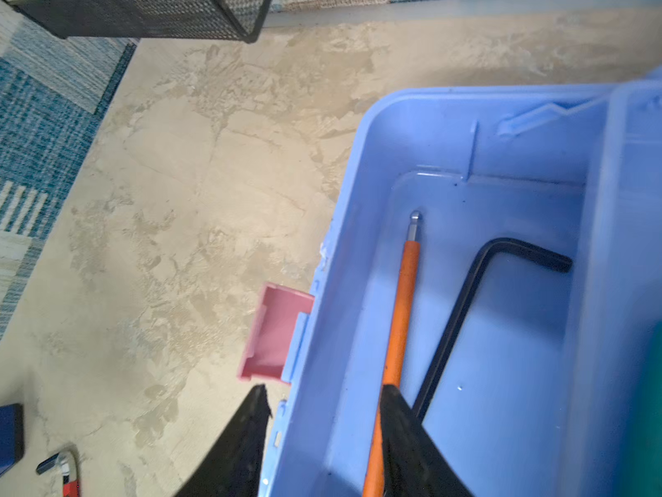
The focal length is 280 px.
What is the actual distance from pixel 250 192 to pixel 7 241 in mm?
437

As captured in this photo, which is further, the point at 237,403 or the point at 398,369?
the point at 237,403

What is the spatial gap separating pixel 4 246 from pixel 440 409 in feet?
2.01

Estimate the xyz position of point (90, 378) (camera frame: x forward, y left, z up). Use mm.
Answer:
(294, 258, -130)

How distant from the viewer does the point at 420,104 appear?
0.15 metres

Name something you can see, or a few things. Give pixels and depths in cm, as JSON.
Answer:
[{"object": "black hex key", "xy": [472, 280], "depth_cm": 17.5}]

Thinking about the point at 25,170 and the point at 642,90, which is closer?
the point at 642,90

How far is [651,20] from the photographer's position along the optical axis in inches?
7.03

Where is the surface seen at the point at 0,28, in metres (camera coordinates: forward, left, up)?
(0.350, 0.432, 0.269)

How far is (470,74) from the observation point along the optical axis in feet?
0.70

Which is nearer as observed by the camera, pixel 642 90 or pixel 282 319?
pixel 642 90

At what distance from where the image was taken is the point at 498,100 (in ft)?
0.43

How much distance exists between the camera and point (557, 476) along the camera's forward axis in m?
0.08

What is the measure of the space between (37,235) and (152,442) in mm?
409

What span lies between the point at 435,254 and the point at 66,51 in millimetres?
590

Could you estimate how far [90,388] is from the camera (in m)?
0.29

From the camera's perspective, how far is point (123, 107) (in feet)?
1.30

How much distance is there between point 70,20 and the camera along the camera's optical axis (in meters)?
0.27
